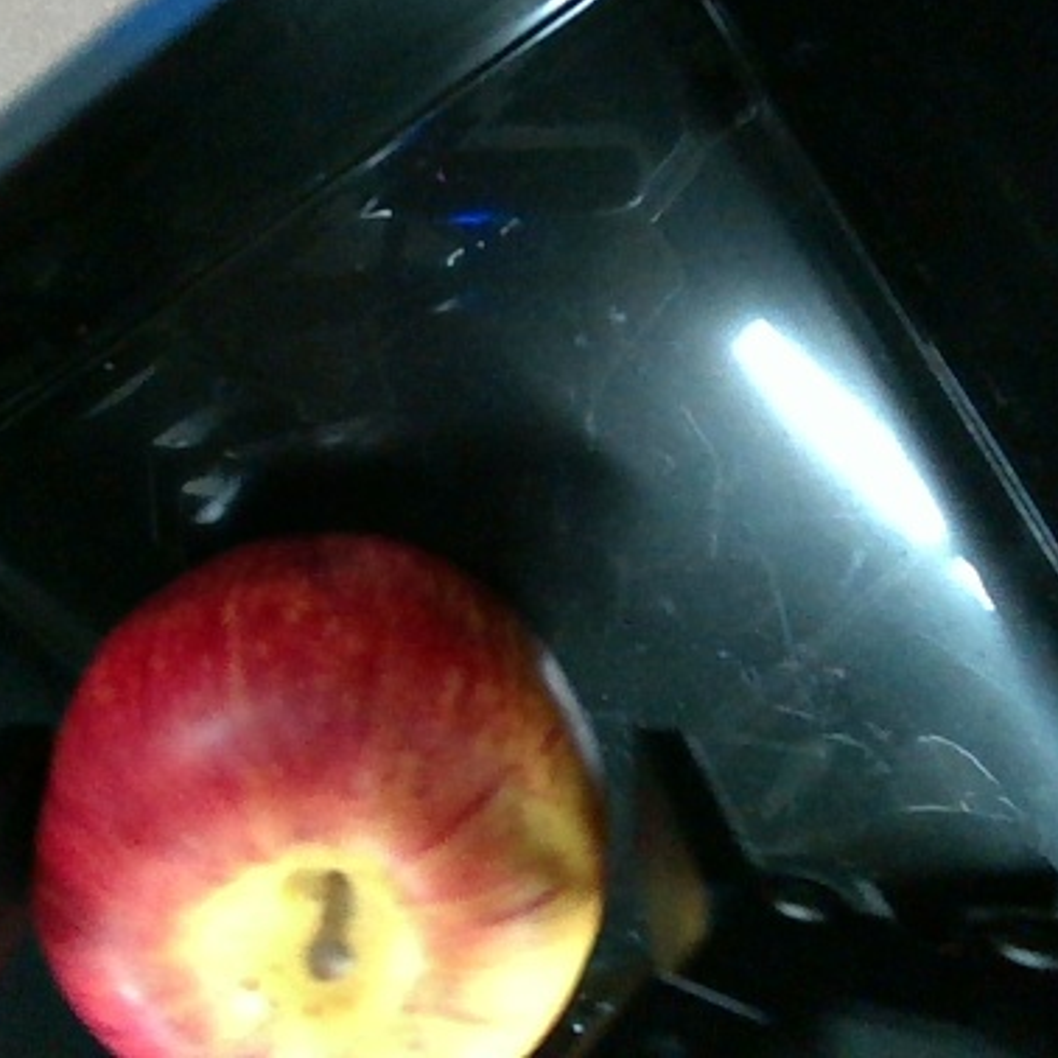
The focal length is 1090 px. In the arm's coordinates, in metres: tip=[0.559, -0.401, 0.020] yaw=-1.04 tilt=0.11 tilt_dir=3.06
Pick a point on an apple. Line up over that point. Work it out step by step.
Apple: at (320, 835)
Where the gripper would land: (343, 808)
Error right in the image ≈ 0.004 m
Error up in the image ≈ 0.022 m (measured parallel to the ground, though from here the point appears below the landing spot)
Image right, in the arm's axes = (cos(yaw), sin(yaw)) = (cos(-1.04), sin(-1.04)) = (0.506, -0.862)
Image up, in the arm's axes = (-sin(yaw), cos(yaw)) = (0.862, 0.506)
Move = error right × image right + error up × image up = 0.004 × (0.506, -0.862) + 0.022 × (0.862, 0.506) = (0.021, 0.008) m
Goal = tip + move = (0.559, -0.401) + (0.021, 0.008) = (0.580, -0.393) m
Distance to move = √(0.021² + 0.008²) = 0.022 m
Lined up before the move (within 0.02 m)? 0.022 ≥ 0.02, so no
